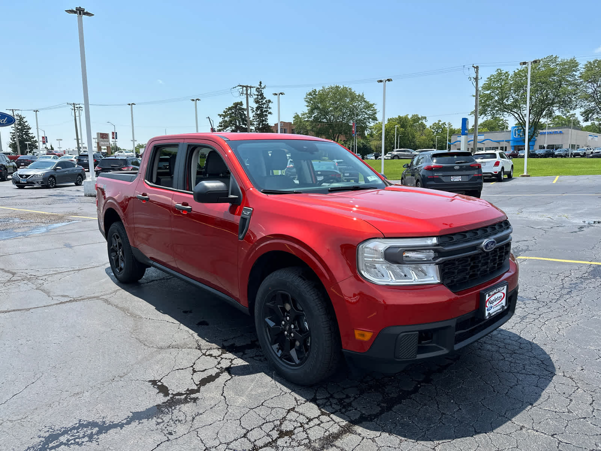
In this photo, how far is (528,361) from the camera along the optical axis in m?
3.40

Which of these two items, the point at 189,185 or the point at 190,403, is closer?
the point at 190,403

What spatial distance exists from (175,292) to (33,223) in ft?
25.9

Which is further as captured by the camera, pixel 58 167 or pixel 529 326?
pixel 58 167

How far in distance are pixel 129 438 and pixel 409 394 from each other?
1834 millimetres

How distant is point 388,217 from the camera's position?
2.68 meters

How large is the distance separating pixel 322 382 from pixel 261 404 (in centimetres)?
44

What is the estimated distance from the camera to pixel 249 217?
3281 millimetres

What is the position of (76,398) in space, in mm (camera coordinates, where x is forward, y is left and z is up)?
(2963, 1555, -1205)

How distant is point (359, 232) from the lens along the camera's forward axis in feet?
8.43

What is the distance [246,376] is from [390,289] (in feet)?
4.74

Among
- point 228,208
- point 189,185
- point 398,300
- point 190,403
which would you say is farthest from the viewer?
point 189,185

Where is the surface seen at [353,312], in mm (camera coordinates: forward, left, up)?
(2561, -319, -522)

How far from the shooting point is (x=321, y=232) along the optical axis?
2.74 meters

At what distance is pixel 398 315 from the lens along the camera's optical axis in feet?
8.08

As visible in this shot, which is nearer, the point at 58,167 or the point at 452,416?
the point at 452,416

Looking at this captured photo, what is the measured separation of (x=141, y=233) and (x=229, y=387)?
2.45 metres

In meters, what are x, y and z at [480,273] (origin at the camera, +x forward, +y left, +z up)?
(2.85, -1.20, -0.32)

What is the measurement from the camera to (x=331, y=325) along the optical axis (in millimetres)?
2744

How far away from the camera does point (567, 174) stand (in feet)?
84.6

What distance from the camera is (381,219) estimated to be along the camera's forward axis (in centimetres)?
264

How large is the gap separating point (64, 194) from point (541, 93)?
68.3 m

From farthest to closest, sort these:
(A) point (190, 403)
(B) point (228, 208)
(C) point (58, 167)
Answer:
(C) point (58, 167), (B) point (228, 208), (A) point (190, 403)
